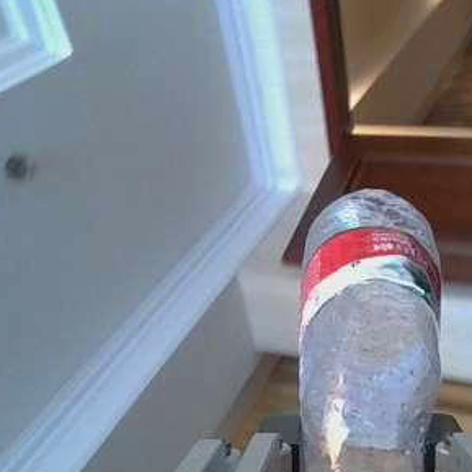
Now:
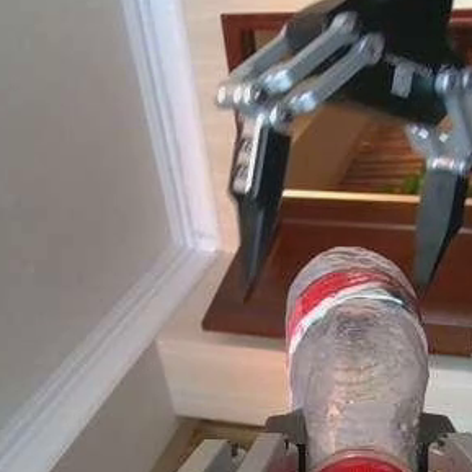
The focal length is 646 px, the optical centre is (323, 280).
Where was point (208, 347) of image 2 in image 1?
[288, 282]
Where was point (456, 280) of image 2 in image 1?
out of view
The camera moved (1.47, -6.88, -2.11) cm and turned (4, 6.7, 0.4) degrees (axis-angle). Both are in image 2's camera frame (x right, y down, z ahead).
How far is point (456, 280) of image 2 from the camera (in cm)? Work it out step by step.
In image 1: out of view, so can't triangulate
Depth by eye ≈ 234.6 cm
